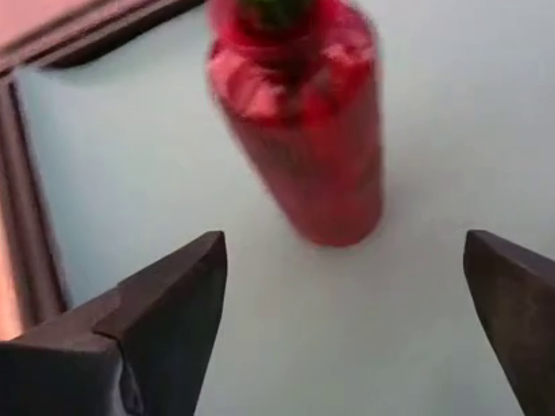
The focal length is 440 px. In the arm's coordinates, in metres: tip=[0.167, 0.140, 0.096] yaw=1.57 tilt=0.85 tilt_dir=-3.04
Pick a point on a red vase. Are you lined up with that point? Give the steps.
Red vase: at (293, 77)
Going straight down, the gripper lands at: (352, 324)
Offset right in the image ≈ -0.011 m
Offset up in the image ≈ 0.041 m
Image right, in the arm's axes = (cos(yaw), sin(yaw)) = (cos(1.57), sin(1.57)) = (0.001, 1.000)
Image up, in the arm's axes = (-sin(yaw), cos(yaw)) = (-1.000, 0.001)
Move = offset right × image right + offset up × image up = -0.011 × (0.001, 1.000) + 0.041 × (-1.000, 0.001) = (-0.041, -0.011) m
Goal = tip + move = (0.167, 0.140) + (-0.041, -0.011) = (0.126, 0.129) m
Length of the move = √((-0.041)² + (-0.011)²) = 0.042 m
Lined up (within 0.02 m)? 0.042 ≥ 0.02, so no
